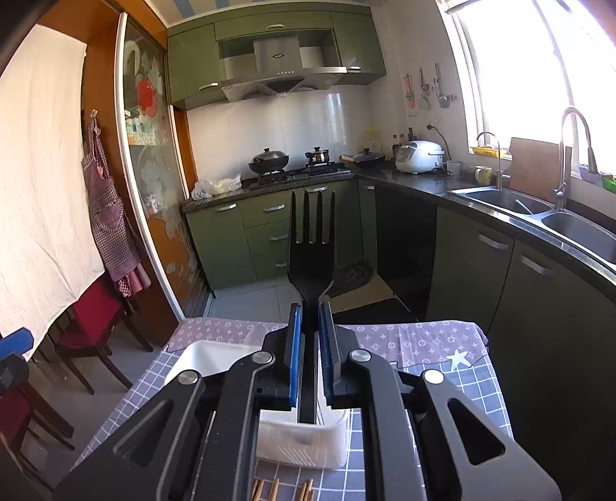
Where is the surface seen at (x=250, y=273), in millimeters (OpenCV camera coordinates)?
(-428, 149, 1796)

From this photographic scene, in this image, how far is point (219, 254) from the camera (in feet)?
5.517

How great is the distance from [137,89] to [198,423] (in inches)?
63.23

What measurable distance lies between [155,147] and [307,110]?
4.356 ft

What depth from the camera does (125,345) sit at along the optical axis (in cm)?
133.4

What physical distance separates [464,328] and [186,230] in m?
1.711

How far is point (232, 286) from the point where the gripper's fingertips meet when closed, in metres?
1.807

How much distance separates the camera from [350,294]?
1.654m

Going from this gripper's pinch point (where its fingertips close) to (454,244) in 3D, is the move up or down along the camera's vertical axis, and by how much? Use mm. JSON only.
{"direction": "up", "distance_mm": 75}

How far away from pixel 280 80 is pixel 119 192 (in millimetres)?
1325

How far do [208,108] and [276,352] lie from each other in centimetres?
223.6

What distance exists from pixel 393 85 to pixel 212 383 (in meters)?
2.145

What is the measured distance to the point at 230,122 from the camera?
1.767 m

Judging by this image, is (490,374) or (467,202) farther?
(467,202)

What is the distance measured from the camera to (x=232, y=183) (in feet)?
5.640

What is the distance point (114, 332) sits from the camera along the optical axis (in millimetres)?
1467

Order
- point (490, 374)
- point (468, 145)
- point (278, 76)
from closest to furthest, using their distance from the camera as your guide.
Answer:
1. point (490, 374)
2. point (468, 145)
3. point (278, 76)

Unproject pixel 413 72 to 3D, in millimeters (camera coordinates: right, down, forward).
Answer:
(802, -1352, 1242)

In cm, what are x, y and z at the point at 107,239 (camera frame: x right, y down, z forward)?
(-99.5, -7.5, 88.0)

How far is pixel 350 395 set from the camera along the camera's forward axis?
0.064 meters

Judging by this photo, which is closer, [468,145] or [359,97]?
[468,145]

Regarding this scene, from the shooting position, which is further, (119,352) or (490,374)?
(119,352)

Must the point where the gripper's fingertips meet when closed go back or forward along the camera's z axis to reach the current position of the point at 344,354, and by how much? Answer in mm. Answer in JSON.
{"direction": "back", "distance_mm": 48}

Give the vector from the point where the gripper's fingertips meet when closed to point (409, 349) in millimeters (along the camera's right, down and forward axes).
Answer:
(159, 111, 192)

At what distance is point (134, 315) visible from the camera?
1306 millimetres

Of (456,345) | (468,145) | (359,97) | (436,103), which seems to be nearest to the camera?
(456,345)

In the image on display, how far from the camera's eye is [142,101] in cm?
93.9
